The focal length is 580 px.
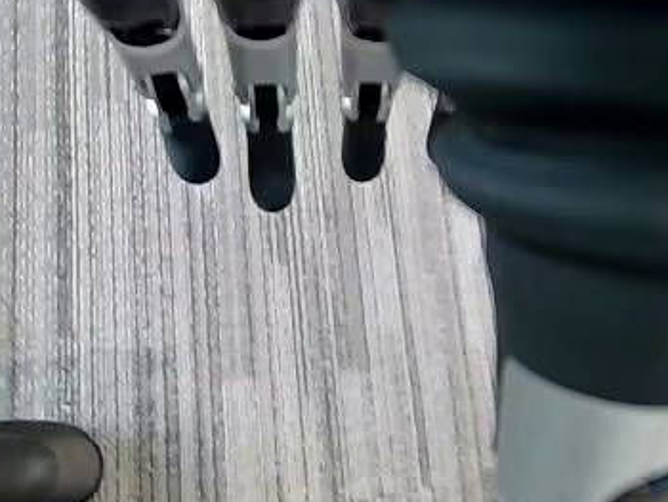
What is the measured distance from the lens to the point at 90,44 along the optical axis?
47.4cm

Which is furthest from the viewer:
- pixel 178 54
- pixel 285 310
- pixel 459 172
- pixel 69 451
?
pixel 285 310

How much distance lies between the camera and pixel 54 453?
13.91 inches

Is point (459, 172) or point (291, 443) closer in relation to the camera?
point (459, 172)

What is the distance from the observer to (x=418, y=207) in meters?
0.606

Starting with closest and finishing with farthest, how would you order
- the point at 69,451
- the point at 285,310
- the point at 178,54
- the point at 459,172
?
the point at 459,172
the point at 178,54
the point at 69,451
the point at 285,310

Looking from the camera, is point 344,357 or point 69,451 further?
point 344,357

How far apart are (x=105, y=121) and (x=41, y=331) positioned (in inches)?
6.69

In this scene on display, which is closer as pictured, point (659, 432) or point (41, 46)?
point (659, 432)

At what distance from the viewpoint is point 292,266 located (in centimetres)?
50.7

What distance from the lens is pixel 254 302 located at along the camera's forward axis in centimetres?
47.9

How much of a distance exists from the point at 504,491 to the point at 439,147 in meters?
0.047

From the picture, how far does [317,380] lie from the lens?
19.16 inches

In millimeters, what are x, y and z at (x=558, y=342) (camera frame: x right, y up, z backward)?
(25, -10, -63)

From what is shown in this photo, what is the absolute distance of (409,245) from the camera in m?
0.584

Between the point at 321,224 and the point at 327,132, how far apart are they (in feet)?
0.318

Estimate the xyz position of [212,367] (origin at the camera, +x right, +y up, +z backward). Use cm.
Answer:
(-9.4, -9.1, -44.6)

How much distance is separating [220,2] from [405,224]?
1.576 feet

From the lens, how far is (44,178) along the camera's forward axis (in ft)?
1.401

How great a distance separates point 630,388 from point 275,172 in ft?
0.426

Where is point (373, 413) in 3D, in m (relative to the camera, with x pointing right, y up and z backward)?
(0.035, -0.144, -0.504)

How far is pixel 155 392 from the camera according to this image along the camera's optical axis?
16.56 inches

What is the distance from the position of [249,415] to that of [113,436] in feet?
0.332
